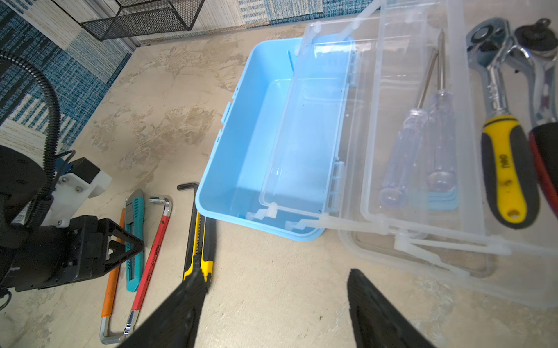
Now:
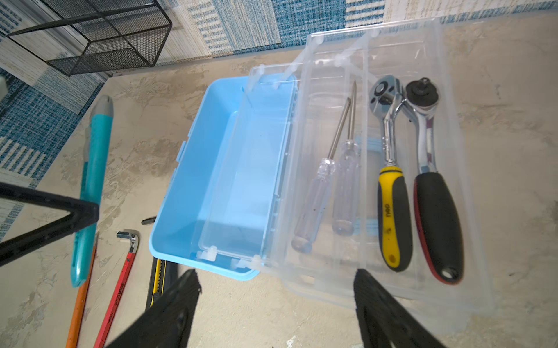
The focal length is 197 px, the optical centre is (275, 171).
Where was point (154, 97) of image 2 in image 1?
[185, 66]
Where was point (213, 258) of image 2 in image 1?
[274, 215]
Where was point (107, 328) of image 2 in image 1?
[144, 288]
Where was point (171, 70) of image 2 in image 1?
[202, 40]
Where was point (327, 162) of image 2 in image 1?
[415, 113]
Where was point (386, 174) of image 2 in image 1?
[499, 123]
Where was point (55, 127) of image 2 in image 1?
[85, 94]
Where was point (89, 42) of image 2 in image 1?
[120, 7]
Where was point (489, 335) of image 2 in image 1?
out of view
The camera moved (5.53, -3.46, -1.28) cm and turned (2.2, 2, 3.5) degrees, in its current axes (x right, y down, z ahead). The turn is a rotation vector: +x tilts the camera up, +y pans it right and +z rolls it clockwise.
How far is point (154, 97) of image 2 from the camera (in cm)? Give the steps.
In image 1: (185, 66)
Lens distortion: small, but non-square pixels can throw off triangulation
Depth by eye ≈ 51.1 cm
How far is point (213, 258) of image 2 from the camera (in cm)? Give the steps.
In image 1: (274, 215)
Lens distortion: small
With the camera's turn undone = (274, 215) rotated by (-2.2, -2, -3.5) degrees = (270, 223)
Shift in x = 270 - 213 = 57 px
Pixels from centre = 270 - 275 = -5 px
Depth = (focal length * move right - pixels from centre * move ahead) / shift = (197 * 5.53 - (-5) * (-1.28)) / 57 = (1089.41 - 6.4) / 57 = 1083.01 / 57 = 19.0 cm
